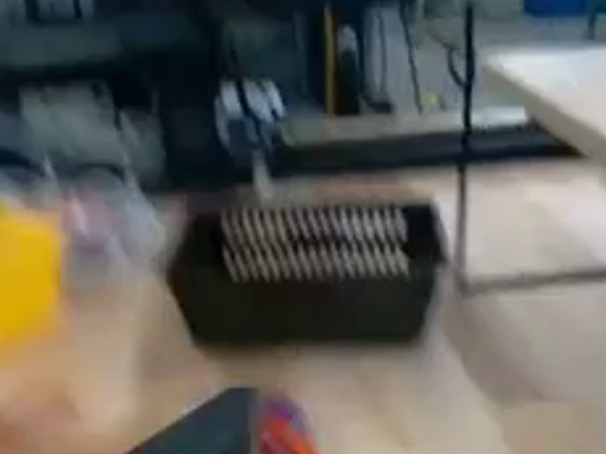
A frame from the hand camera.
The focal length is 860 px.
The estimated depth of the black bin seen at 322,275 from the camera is 0.46 meters.
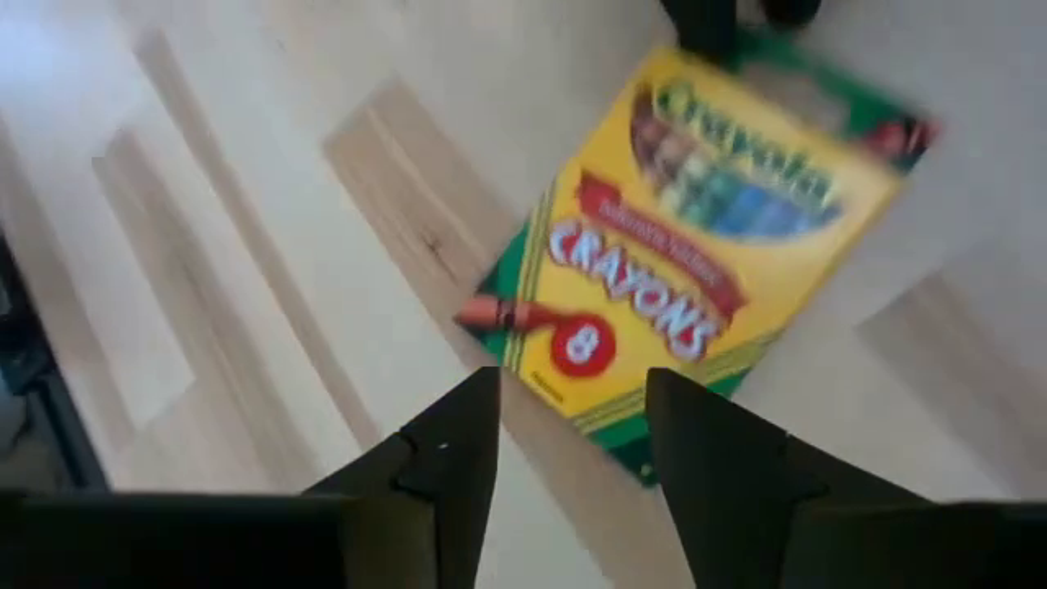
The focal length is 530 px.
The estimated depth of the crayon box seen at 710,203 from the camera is 0.15 meters.
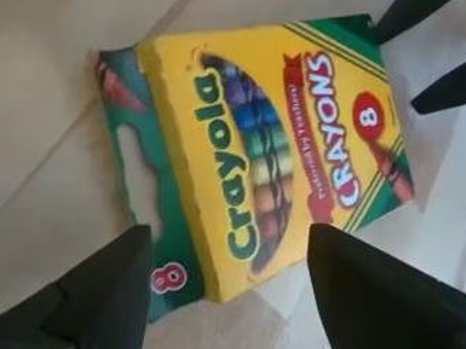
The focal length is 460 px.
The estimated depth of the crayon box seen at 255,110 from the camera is 0.13 meters.
